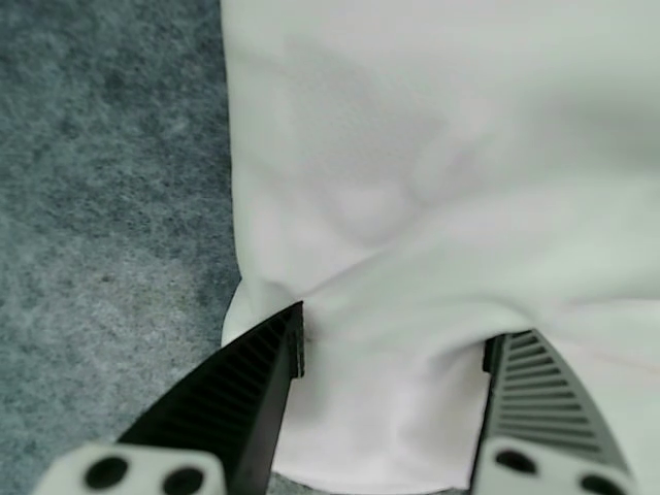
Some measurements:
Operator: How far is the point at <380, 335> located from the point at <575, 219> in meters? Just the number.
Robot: 0.05
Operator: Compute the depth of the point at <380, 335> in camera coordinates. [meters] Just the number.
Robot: 0.12
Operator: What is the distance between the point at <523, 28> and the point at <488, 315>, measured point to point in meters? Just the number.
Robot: 0.06
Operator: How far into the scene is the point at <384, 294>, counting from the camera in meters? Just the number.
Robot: 0.12
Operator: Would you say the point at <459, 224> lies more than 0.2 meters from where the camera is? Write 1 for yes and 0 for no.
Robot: 0
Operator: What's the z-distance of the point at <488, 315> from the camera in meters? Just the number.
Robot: 0.11
